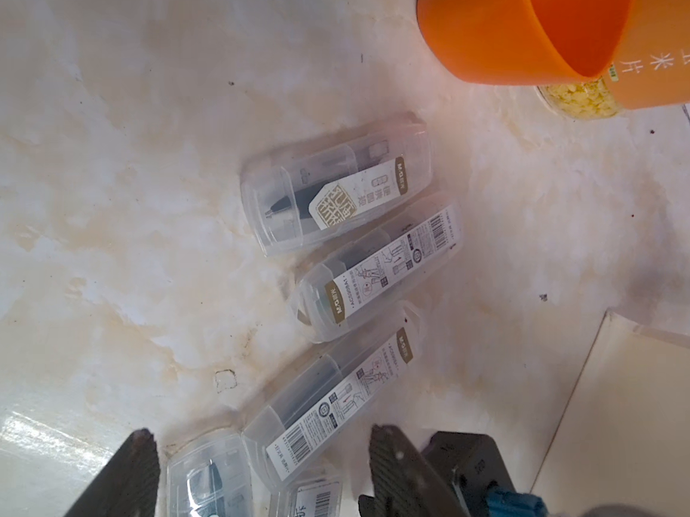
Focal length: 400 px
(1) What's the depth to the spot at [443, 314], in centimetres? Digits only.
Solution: 32.3
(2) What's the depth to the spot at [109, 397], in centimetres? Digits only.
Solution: 17.7
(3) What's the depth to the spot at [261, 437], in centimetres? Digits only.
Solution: 21.8
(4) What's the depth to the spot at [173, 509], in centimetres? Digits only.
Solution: 19.9
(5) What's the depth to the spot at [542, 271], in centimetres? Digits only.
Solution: 39.8
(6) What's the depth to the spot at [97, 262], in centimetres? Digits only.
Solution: 16.6
